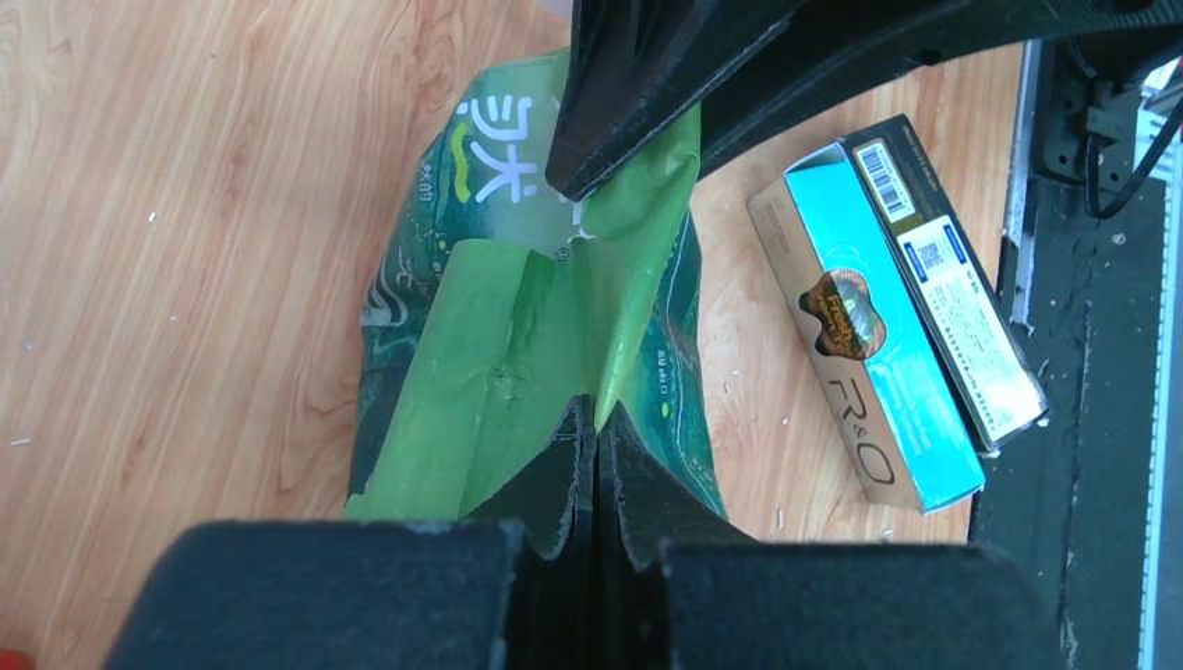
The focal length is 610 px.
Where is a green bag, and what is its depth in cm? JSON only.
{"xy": [532, 307], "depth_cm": 16.8}
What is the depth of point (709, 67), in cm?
12.0
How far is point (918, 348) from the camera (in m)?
0.309
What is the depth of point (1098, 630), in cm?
35.6
